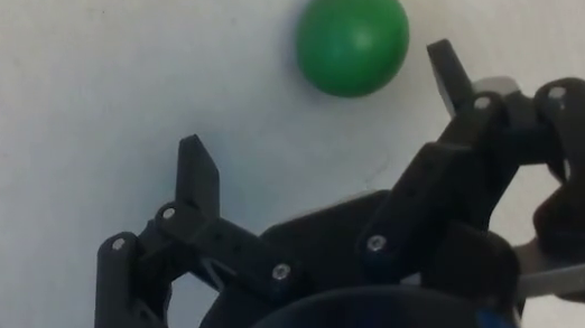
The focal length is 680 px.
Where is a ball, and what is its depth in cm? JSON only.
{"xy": [353, 36], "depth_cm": 25.6}
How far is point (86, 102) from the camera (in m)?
0.298
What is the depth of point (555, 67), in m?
0.311
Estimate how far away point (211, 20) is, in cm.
27.9
